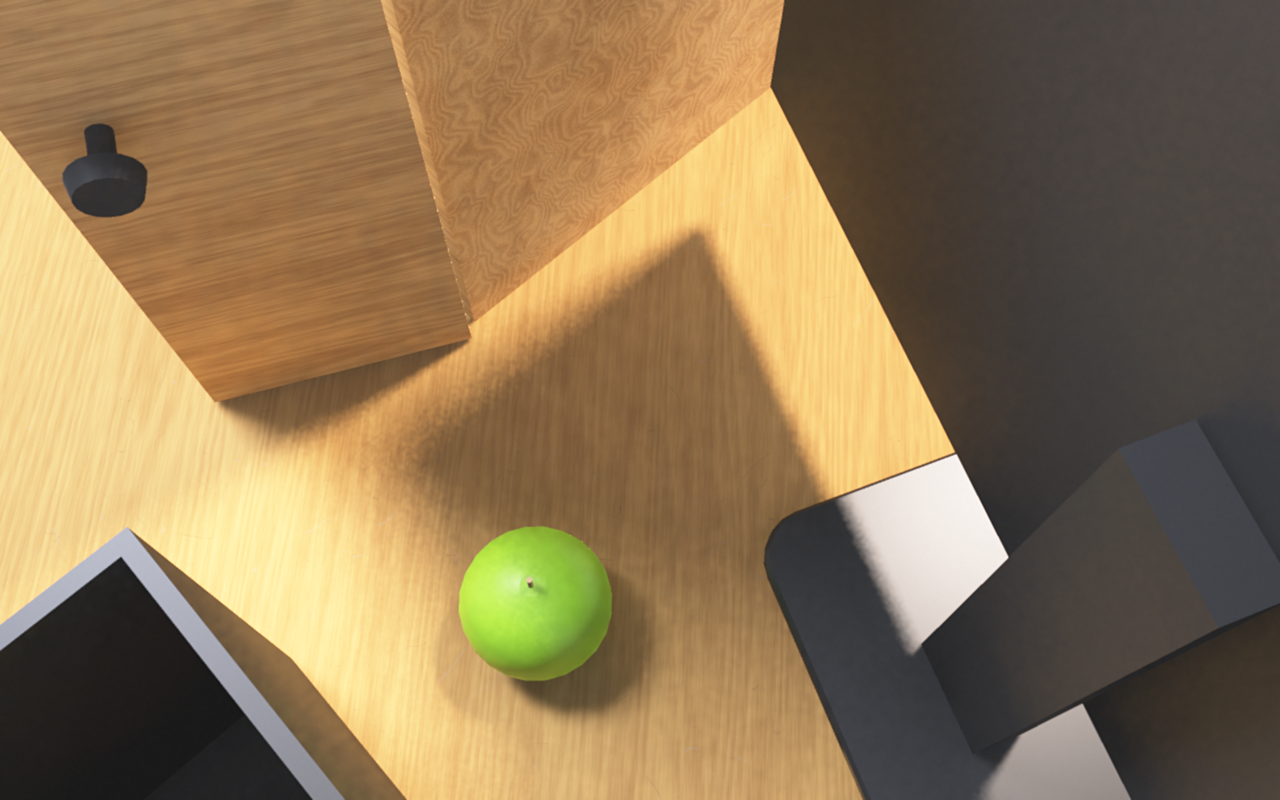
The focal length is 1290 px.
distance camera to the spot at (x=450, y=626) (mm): 627
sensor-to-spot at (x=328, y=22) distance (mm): 438
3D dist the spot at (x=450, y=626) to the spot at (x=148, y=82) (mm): 298
